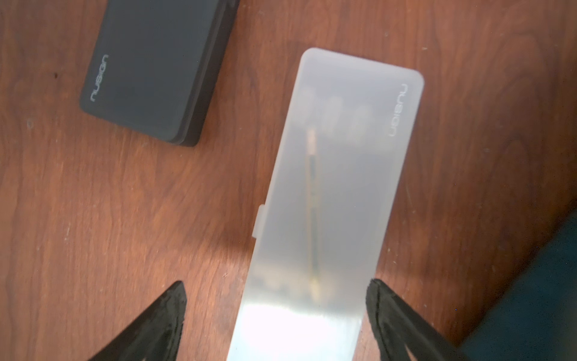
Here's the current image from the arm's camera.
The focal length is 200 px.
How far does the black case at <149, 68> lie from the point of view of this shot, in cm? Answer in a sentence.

The z-distance from the camera to the black case at <149, 68> is 12.6 centimeters.

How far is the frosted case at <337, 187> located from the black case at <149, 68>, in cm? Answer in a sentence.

distance from the frosted case at <337, 187> to the black case at <149, 68> is roughly 13.4 centimeters

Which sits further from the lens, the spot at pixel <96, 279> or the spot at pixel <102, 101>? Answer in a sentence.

Of the spot at pixel <102, 101> and the spot at pixel <96, 279>, the camera is farther from the spot at pixel <96, 279>.

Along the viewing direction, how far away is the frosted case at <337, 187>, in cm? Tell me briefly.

The depth of the frosted case at <337, 187> is 11.9 centimeters.

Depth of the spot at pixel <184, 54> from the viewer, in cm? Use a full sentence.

The distance from the camera to the spot at pixel <184, 54> comes out to 12.5 centimeters.

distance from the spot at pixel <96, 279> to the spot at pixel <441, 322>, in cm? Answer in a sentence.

The spot at pixel <96, 279> and the spot at pixel <441, 322> are 24.5 centimeters apart.

